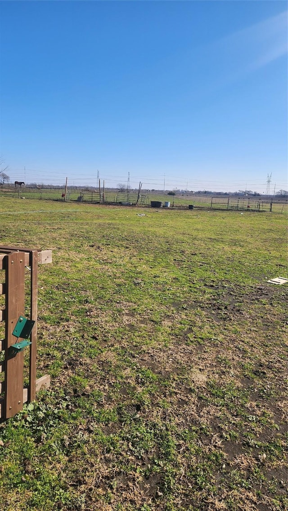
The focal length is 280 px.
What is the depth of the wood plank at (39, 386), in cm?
268.0
